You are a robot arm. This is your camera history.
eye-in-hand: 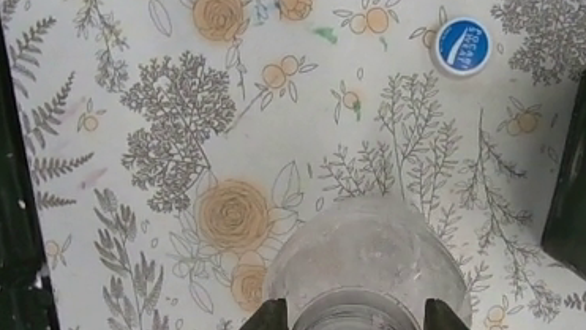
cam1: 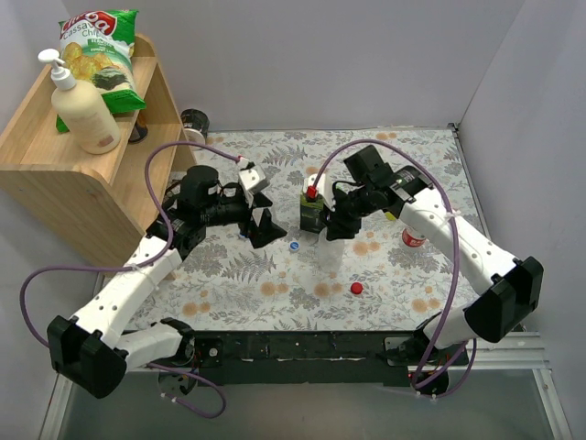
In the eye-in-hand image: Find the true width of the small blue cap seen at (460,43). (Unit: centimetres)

About 2.6 centimetres

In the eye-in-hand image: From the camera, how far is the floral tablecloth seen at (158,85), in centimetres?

About 32.7 centimetres

